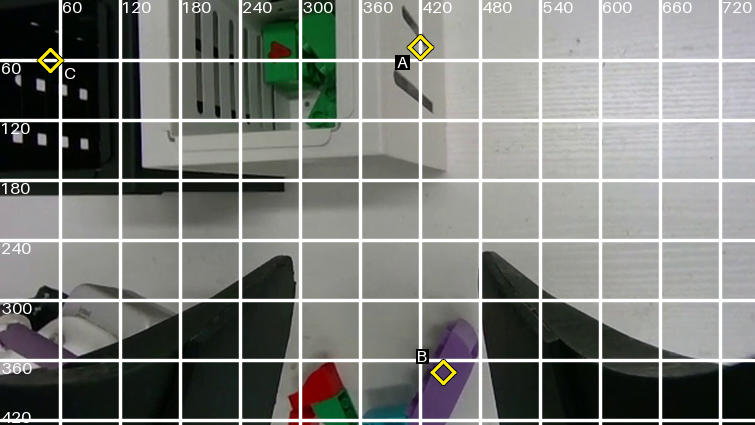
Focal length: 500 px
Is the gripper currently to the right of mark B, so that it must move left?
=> no
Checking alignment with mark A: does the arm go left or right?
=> right
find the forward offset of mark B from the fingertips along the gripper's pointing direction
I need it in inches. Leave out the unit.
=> 0.8
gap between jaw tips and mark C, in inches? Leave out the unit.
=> 9.6
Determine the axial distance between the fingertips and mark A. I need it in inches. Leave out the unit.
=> 5.1
